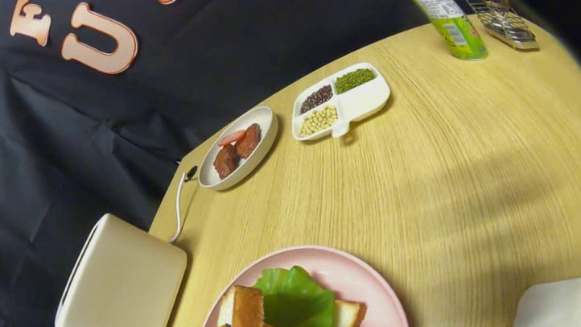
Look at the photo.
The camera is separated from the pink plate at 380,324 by 13.7cm.
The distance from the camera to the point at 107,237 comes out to 27.4cm.
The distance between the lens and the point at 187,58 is 68.6cm.
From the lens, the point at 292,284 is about 18.2cm away.
